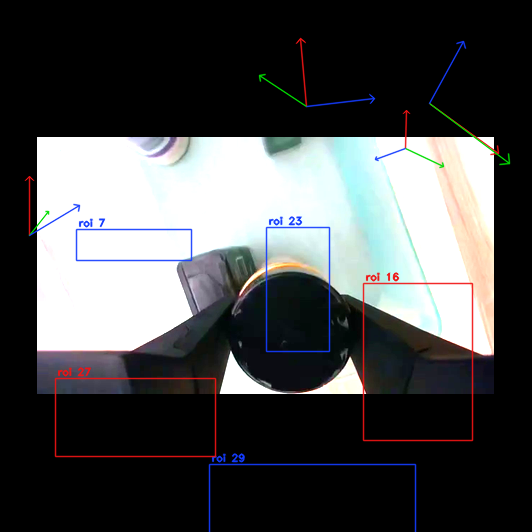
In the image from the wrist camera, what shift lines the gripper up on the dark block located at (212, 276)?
4.1 centimeters to the left, then 0.6 centimeters up
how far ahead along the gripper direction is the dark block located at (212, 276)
2.3 centimeters
